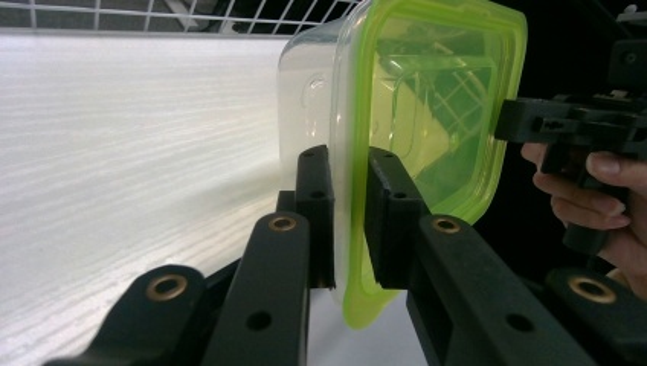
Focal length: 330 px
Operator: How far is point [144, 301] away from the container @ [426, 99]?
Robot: 16.8 cm
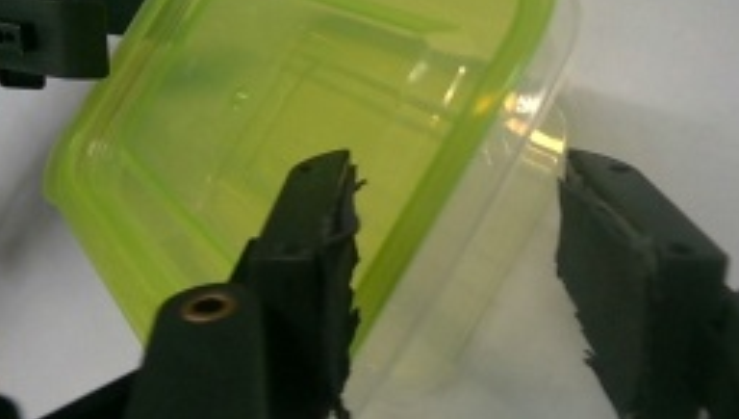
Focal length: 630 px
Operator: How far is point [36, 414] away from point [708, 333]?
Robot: 26.7 cm
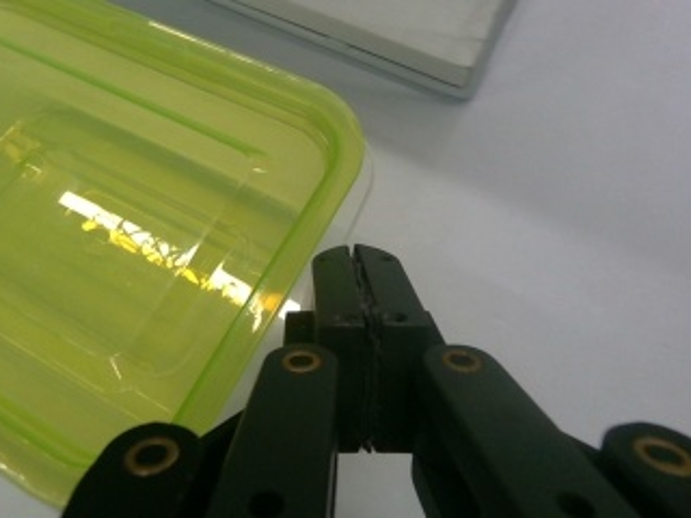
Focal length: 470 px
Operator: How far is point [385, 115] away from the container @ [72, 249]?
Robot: 12.8 cm
